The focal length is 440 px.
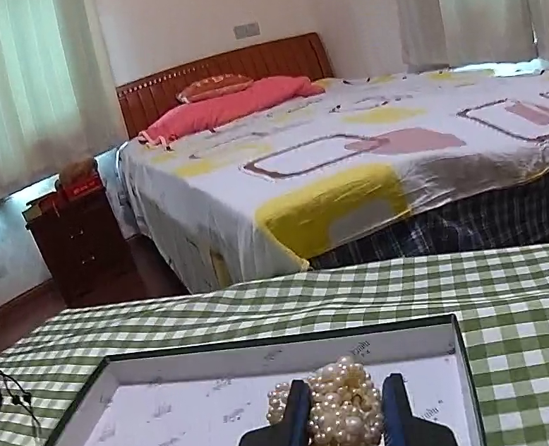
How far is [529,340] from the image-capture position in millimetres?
282

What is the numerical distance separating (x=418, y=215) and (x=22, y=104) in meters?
2.331

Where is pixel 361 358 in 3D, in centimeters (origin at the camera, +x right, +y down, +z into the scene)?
(6.8, 10.7, 32.4)

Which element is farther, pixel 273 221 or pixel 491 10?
pixel 491 10

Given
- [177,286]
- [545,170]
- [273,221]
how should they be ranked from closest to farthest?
[273,221] < [545,170] < [177,286]

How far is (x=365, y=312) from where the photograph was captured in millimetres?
376

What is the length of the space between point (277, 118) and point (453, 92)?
2.118 feet

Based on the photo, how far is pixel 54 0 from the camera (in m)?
2.025

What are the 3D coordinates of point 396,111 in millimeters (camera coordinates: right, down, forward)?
(310, -301, 1079)

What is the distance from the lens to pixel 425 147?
669 millimetres

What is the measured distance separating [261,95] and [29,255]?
1614mm

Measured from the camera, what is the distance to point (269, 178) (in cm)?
69.6

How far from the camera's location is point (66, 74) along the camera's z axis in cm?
216.6

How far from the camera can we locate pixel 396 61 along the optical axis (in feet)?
7.396

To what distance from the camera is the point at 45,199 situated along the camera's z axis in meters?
2.020

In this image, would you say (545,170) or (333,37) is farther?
(333,37)

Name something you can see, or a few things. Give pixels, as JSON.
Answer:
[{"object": "pearl strand", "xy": [348, 437]}]

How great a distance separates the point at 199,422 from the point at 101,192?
6.504 ft
